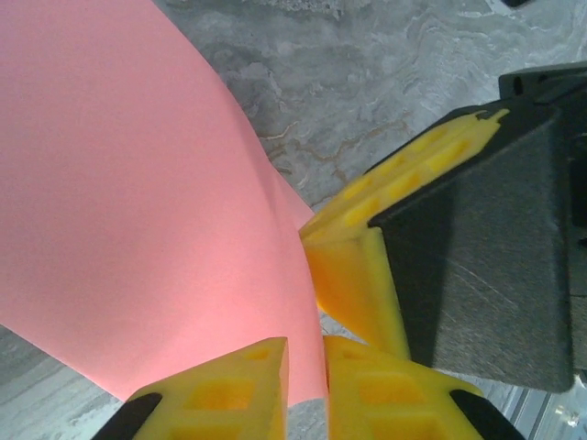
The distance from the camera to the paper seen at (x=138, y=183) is 12.1cm.
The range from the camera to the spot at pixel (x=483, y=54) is 23.0cm.
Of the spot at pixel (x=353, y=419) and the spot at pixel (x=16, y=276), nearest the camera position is the spot at pixel (x=353, y=419).
